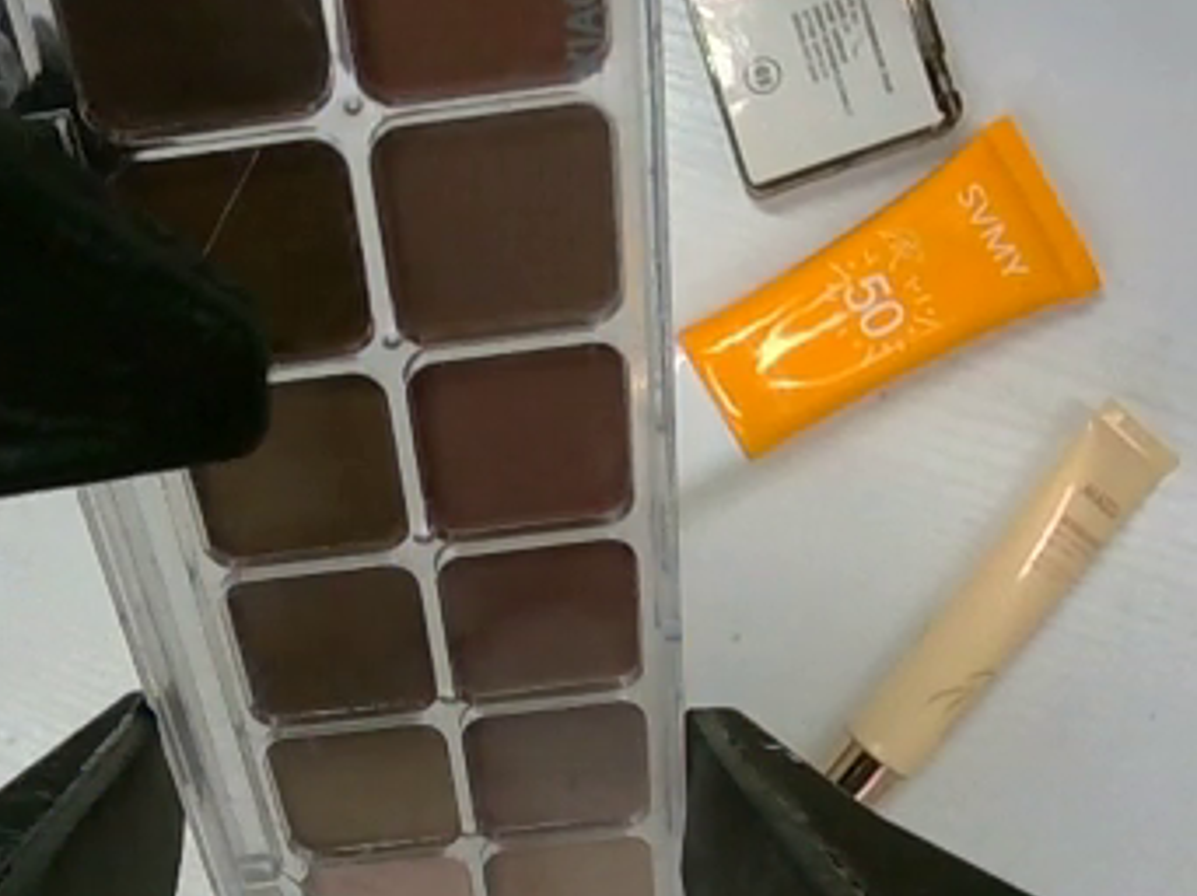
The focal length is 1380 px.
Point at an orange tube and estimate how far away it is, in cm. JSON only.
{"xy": [974, 246], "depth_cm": 31.0}
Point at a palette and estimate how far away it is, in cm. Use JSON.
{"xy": [337, 19], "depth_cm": 9.8}
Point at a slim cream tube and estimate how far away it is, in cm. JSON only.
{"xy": [1107, 474], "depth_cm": 30.9}
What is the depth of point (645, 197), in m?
0.107
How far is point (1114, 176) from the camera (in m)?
0.315
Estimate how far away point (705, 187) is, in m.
0.338
